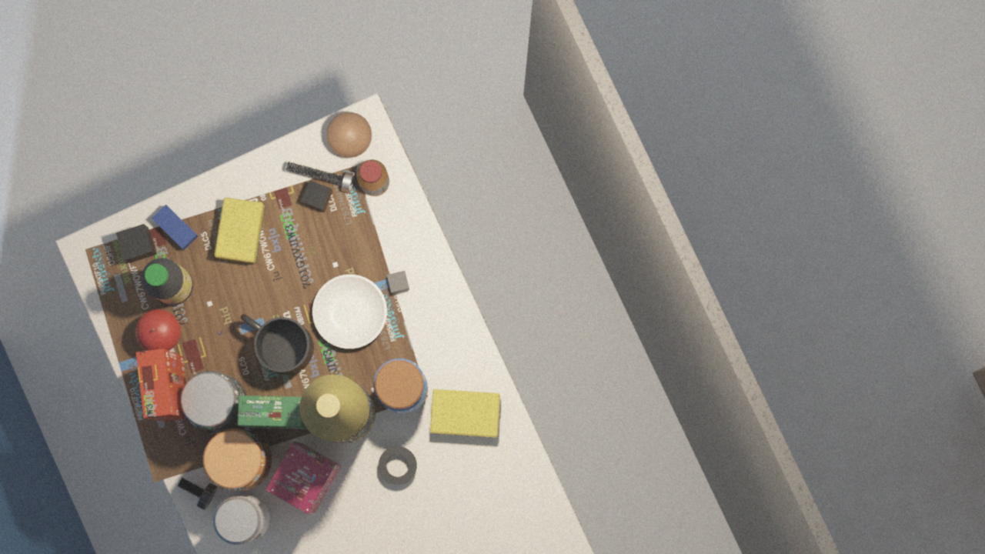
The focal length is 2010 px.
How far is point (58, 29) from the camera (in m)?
3.59
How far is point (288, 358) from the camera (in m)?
2.90
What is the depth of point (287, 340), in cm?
290.3
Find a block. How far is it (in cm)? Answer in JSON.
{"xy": [136, 243], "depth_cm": 287.8}
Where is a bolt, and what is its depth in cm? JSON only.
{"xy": [323, 175], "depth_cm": 291.0}
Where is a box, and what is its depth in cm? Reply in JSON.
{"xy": [161, 384], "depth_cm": 272.1}
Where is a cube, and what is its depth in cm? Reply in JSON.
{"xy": [398, 282], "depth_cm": 288.9}
